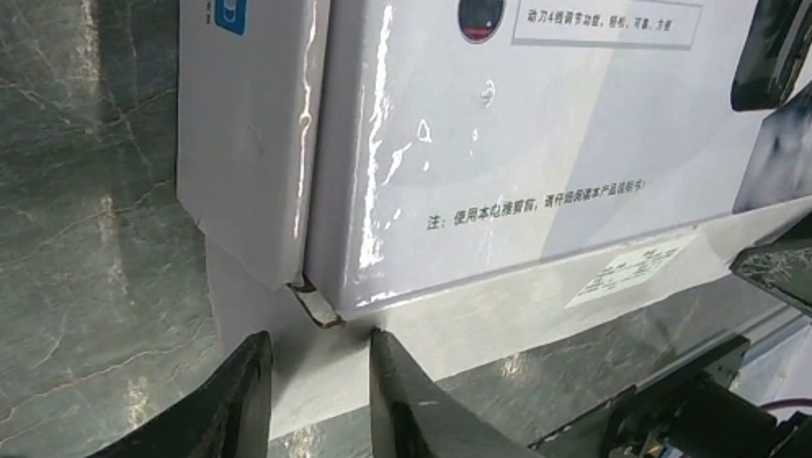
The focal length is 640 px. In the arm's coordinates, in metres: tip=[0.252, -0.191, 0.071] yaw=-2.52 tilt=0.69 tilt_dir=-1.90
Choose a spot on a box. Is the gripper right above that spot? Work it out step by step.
Box: pixel (539, 26)
Spot straight below the gripper: (318, 342)
Offset right in the image ≈ 0.052 m
Offset up in the image ≈ 0.066 m
Image right, in the arm's axes = (cos(yaw), sin(yaw)) = (cos(-2.52), sin(-2.52)) = (-0.813, -0.582)
Image up, in the arm's axes = (-sin(yaw), cos(yaw)) = (0.582, -0.813)
Move = offset right * image right + offset up * image up = 0.052 * (-0.813, -0.582) + 0.066 * (0.582, -0.813) = (-0.004, -0.084) m
Target = tip + move = (0.252, -0.191) + (-0.004, -0.084) = (0.248, -0.275) m
Length of the move = sqrt((-0.004)^2 + (-0.084)^2) = 0.084 m
Lined up (within 0.02 m)? 0.084 >= 0.02, so no
